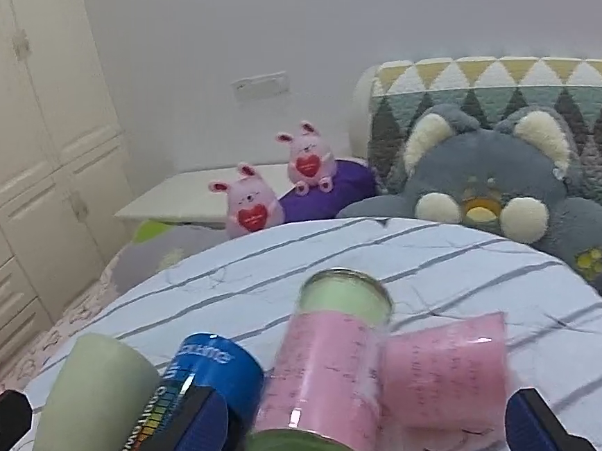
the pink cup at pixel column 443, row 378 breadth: 0.065 metres.
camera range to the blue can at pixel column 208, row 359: 0.240 metres.
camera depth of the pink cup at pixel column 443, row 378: 0.211 metres.
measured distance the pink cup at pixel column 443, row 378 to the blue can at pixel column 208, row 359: 0.136 metres.
